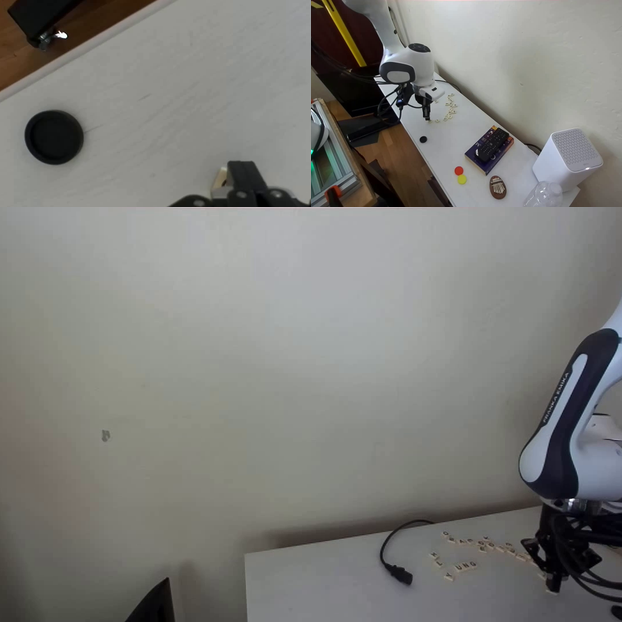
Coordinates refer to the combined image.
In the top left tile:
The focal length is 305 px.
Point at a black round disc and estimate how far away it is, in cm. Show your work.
Position in the image: (53, 138)
Endpoints: (24, 137), (83, 137)
Size in the image = 83 - 24 = 59 px
Actual size ≈ 3.3 cm
Depth = focal length · actual size / size in the image = 305 · 3.3 / 59 = 17.1 cm
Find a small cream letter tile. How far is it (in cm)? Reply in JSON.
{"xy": [219, 180], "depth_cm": 18.2}
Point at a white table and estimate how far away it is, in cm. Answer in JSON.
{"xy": [153, 117], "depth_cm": 17.3}
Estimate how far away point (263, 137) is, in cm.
17.7
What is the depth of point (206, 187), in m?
0.184
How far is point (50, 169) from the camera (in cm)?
18.0
